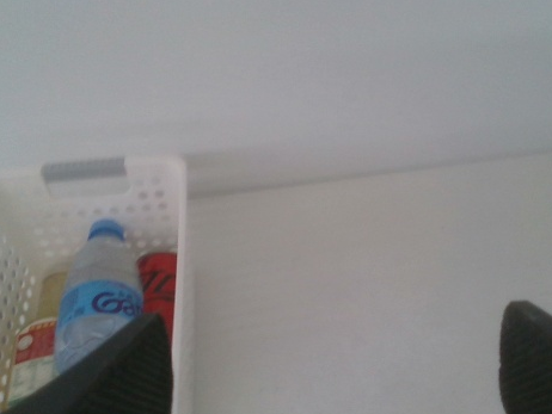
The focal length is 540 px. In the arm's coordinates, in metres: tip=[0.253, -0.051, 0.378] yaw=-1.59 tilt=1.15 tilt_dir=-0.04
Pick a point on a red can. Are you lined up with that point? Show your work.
Red can: pixel (159, 289)
Going straight down, the gripper lands: below the image
Offset right in the image ~ -0.144 m
Offset up in the image ~ 0.236 m
Image right, in the arm's axes = (cos(yaw), sin(yaw)) = (cos(-1.59), sin(-1.59)) = (-0.019, -1.000)
Image up, in the arm's axes = (-sin(yaw), cos(yaw)) = (1.000, -0.019)
Move = offset right * image right + offset up * image up = -0.144 * (-0.019, -1.000) + 0.236 * (1.000, -0.019) = (0.239, 0.140) m
Goal = tip + move = (0.253, -0.051) + (0.239, 0.140) = (0.492, 0.089) m
Length of the move = sqrt(0.239**2 + 0.140**2) = 0.277 m
Lined up (within 0.02 m)? 0.277 >= 0.02, so no
